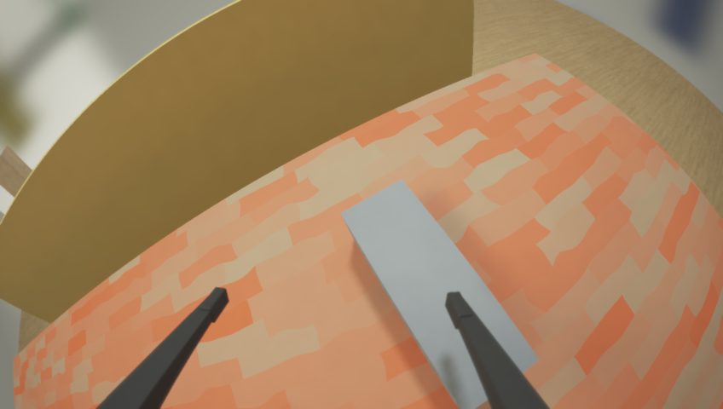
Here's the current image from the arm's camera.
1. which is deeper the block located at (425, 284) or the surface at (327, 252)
The surface at (327, 252) is deeper.
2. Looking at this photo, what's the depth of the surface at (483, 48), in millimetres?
It's about 2009 mm away.
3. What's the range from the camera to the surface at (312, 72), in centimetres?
37.7 cm from the camera.
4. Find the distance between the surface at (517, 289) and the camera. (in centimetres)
About 17.3 cm.
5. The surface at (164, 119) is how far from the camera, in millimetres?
The surface at (164, 119) sits about 310 mm away.
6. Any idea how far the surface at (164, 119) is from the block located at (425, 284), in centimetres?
Close to 38.5 cm.
